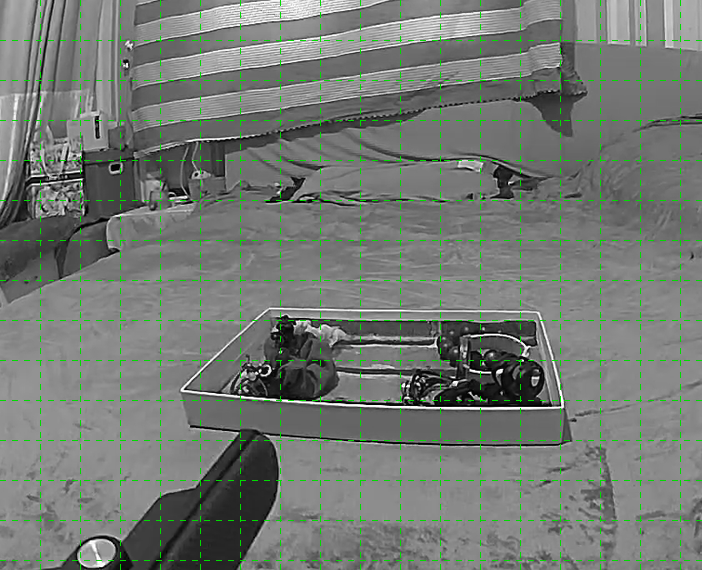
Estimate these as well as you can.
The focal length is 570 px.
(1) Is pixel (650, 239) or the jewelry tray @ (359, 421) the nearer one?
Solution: The jewelry tray @ (359, 421) sits closer.
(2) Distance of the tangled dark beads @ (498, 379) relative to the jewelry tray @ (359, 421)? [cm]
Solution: Approximately 13.2 centimeters.
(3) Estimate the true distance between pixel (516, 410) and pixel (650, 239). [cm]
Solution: The distance is about 77.9 centimeters.
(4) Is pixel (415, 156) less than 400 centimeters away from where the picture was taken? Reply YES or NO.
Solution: YES
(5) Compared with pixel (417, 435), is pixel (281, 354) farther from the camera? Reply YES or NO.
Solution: YES
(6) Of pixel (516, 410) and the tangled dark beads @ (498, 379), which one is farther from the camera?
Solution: The tangled dark beads @ (498, 379), it's more distant.
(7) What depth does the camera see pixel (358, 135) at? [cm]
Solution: Estimated at 206.7 centimeters.
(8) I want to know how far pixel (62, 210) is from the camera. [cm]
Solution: 215.4 centimeters.
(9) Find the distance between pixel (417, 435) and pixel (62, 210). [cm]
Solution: Roughly 216.4 centimeters.
